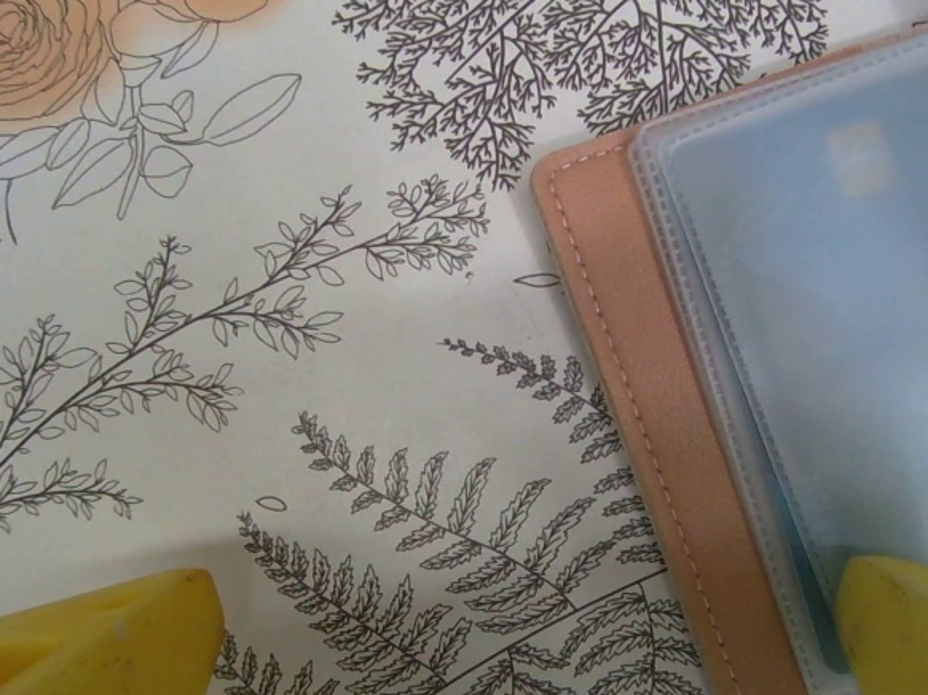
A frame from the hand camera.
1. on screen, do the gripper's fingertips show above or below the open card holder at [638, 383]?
The gripper's fingertips appear below the open card holder at [638, 383] in the photo.
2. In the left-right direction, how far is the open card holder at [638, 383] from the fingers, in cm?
Roughly 2 cm right.
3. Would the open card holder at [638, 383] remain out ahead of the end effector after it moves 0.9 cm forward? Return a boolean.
True
